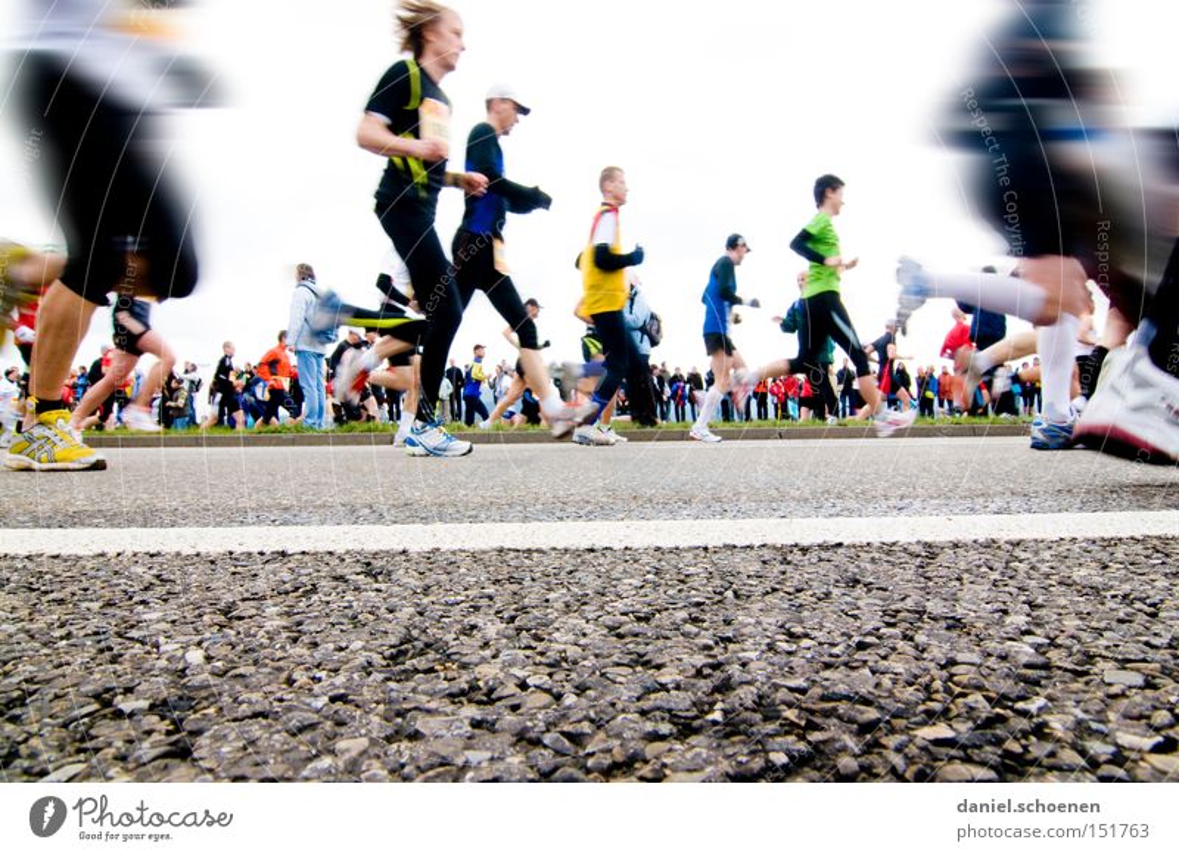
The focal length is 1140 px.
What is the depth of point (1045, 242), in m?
5.17
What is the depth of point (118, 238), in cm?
434.8
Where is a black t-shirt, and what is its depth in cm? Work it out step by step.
Location: (410, 124)
Endpoints: (406, 61), (414, 205)
Apparent size = sqrt((414 - 406)^2 + (205 - 61)^2) = 144 px
Actual size ≈ 56.2 cm
Distance from the camera = focal length * actual size / apparent size = 1140 * 56.2 / 144 = 444.9 cm
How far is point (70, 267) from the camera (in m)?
4.19
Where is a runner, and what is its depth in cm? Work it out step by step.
Location: (490, 246)
Endpoints: (490, 90), (554, 435)
Apparent size = sqrt((554 - 490)^2 + (435 - 90)^2) = 351 px
Actual size ≈ 143.5 cm
Distance from the camera = focal length * actual size / apparent size = 1140 * 143.5 / 351 = 466.1 cm
